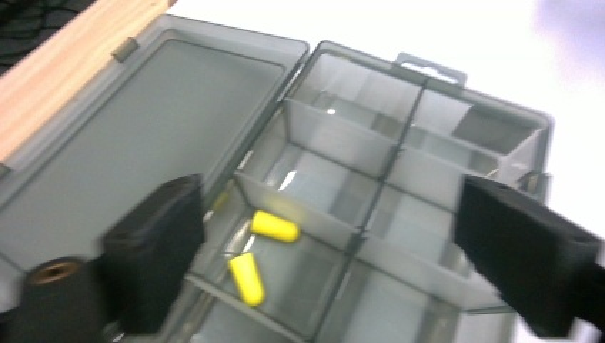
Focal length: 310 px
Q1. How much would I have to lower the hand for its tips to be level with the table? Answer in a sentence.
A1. The drop is 7.7 cm.

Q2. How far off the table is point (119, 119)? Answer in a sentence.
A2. It's 2.2 cm up.

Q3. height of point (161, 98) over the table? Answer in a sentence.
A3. It's 2.1 cm up.

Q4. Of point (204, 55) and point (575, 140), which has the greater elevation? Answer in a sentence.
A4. Point (204, 55) is higher.

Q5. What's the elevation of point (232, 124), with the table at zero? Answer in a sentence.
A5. Its height is 1.9 cm.

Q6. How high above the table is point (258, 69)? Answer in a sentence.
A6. It's 2.4 cm up.

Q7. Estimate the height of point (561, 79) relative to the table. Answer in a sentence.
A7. Its height is 0.0 cm.

